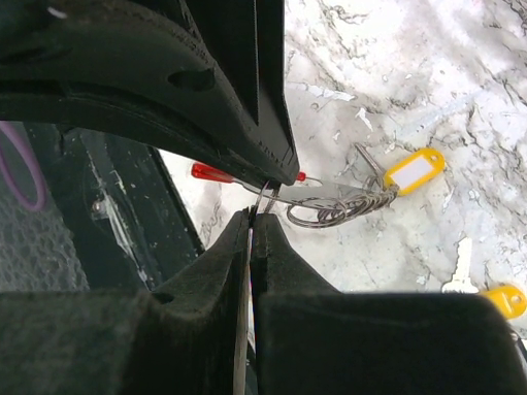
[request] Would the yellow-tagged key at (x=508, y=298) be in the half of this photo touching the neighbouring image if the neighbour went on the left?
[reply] No.
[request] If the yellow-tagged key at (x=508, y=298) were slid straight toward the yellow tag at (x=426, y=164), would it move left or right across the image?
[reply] Left.
